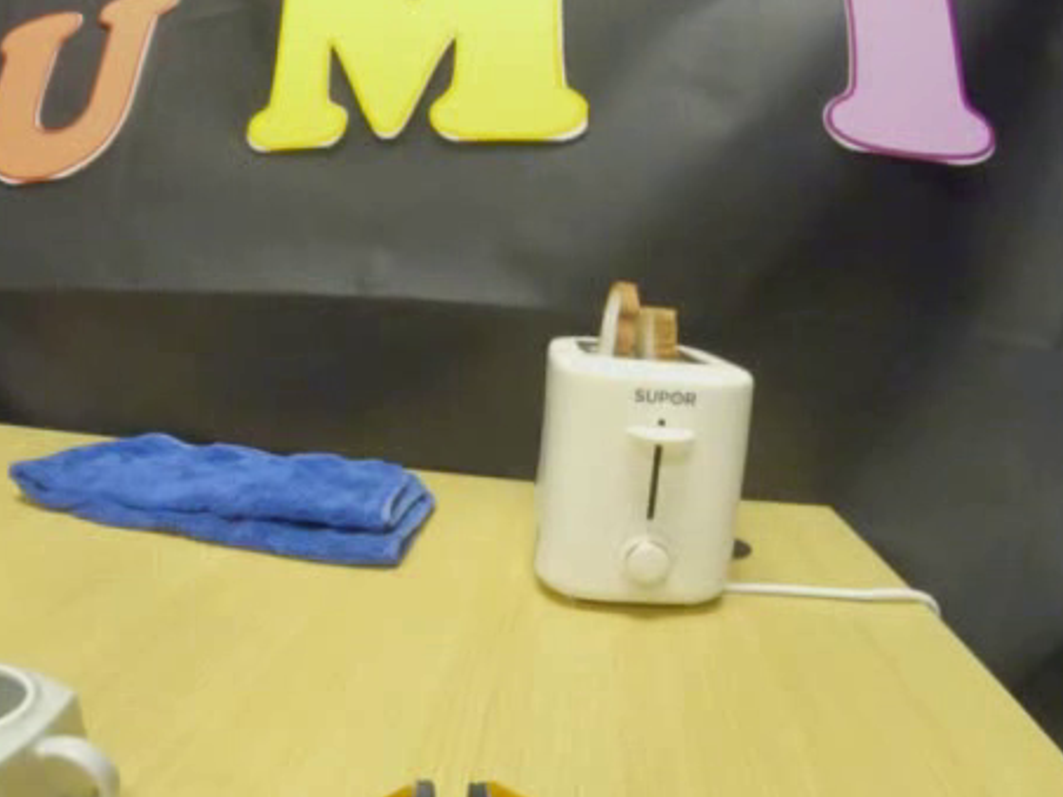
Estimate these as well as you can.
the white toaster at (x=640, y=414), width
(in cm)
12.5 cm
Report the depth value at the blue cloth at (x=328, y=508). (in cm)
54.6 cm
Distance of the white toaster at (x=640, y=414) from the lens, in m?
0.422 m
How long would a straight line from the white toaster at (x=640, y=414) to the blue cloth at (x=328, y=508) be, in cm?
24.7 cm
